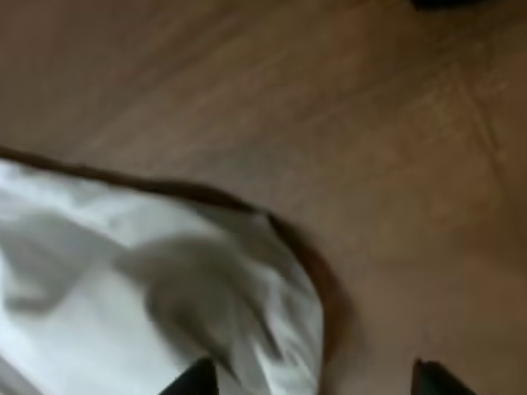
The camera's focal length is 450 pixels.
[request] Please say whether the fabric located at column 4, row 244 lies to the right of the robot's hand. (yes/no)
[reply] no
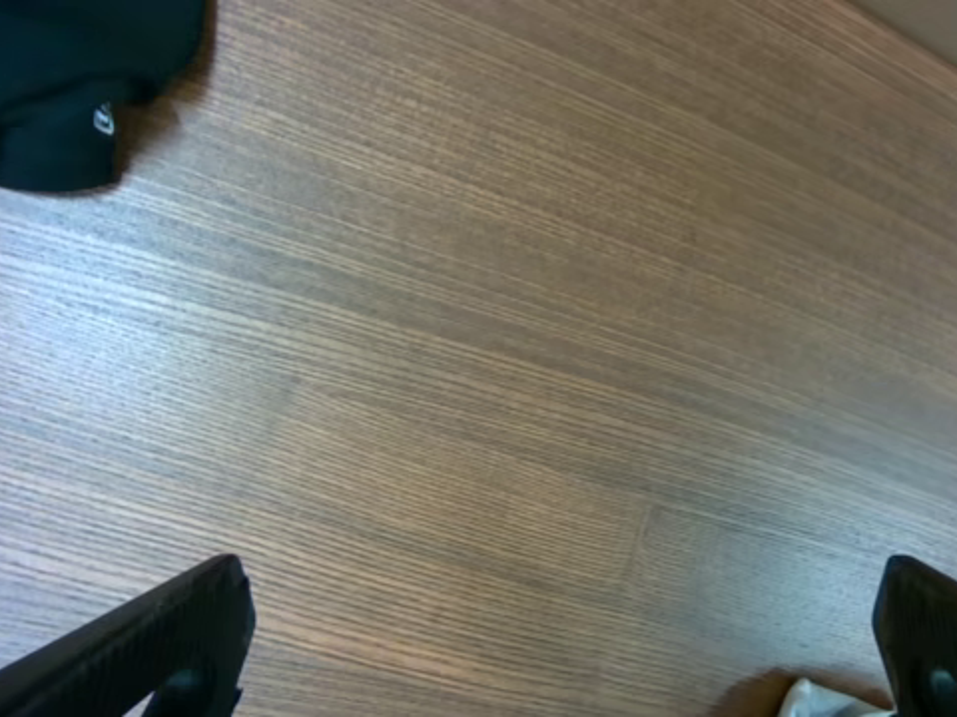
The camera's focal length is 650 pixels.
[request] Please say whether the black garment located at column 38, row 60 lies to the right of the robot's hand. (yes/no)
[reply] no
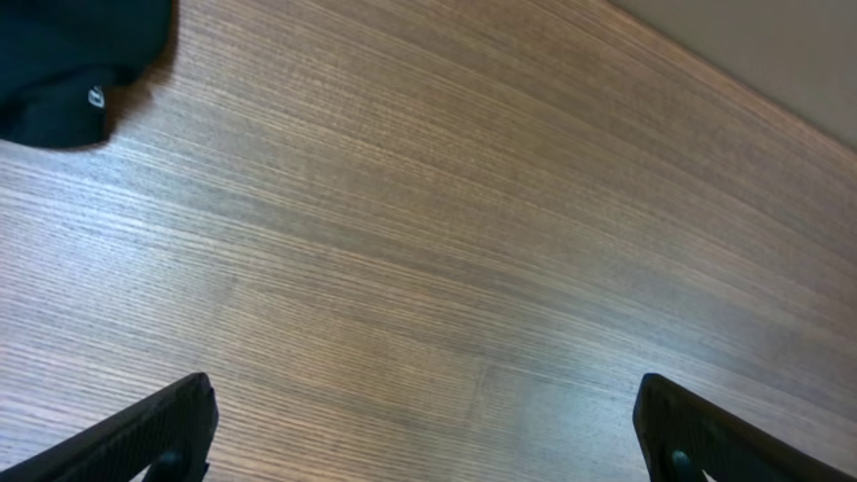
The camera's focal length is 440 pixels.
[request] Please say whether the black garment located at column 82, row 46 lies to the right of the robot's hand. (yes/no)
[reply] no
